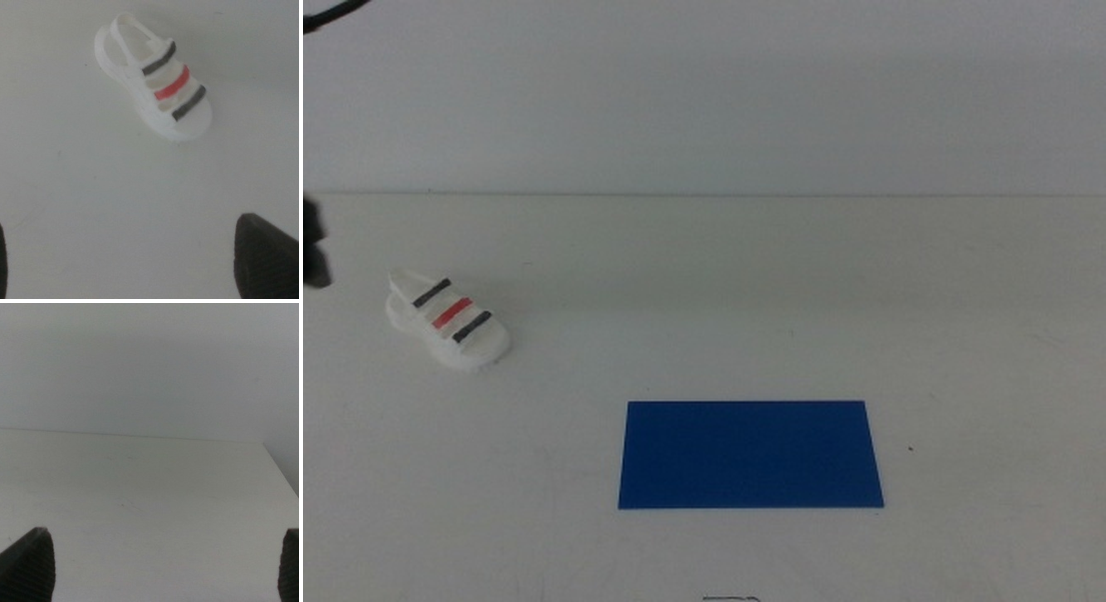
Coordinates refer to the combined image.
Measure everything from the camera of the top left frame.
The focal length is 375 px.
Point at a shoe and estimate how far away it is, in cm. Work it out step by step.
Location: (155, 76)
Edge pixels: (111, 22), (201, 133)
Span in the image = √((201 - 111)² + (133 - 22)²) = 143 px
Physical span ≈ 12.6 cm
Depth = focal length · physical span / span in the image = 375 · 12.6 / 143 = 33.0 cm
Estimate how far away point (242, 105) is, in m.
0.355
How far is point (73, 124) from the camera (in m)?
0.327
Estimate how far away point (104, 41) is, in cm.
34.2
